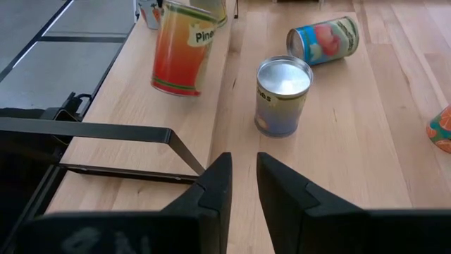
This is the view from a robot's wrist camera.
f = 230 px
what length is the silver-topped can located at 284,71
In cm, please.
Roughly 11.3 cm.
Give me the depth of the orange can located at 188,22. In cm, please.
Roughly 24.4 cm.
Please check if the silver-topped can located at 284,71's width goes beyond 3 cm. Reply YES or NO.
YES
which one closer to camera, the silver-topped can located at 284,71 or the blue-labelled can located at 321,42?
The silver-topped can is nearer.
